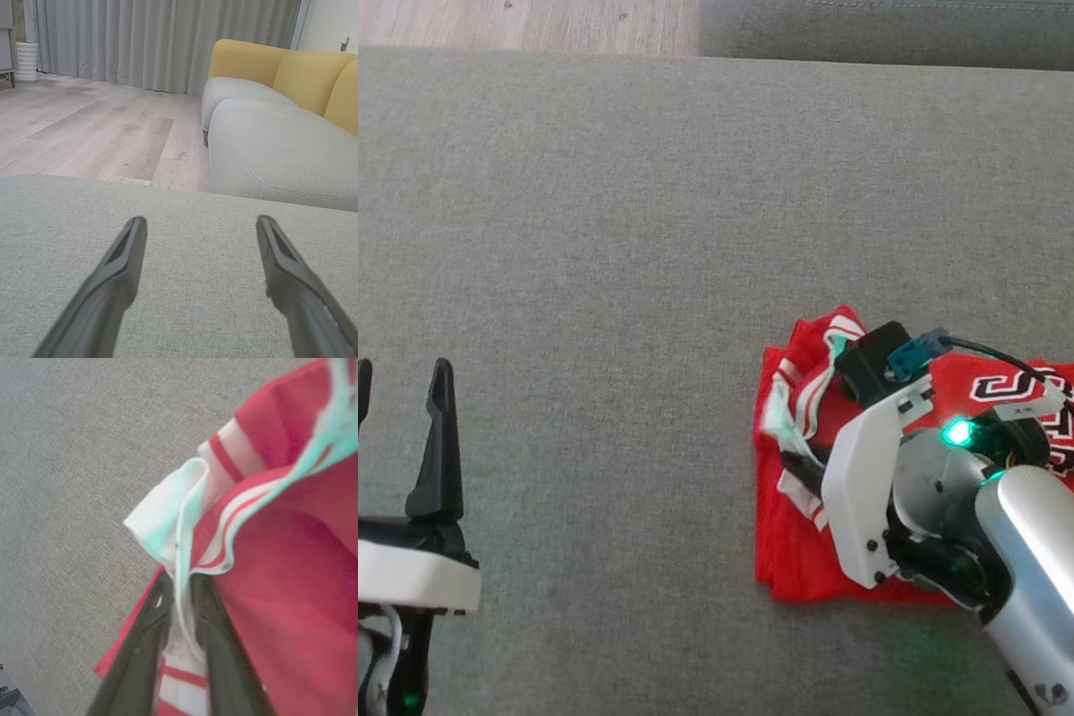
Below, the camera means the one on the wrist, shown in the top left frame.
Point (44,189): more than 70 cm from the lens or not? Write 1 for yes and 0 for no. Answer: 0
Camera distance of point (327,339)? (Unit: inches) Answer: It's roughly 2.3 in from the lens.
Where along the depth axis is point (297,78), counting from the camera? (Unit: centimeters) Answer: It's roughly 204.5 cm from the lens.
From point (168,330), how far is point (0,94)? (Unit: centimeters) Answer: Best guess: 273.9 cm.
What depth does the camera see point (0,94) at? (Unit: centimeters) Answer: 240.2 cm.
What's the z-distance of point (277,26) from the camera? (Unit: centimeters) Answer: Point (277,26) sits about 329.6 cm away.
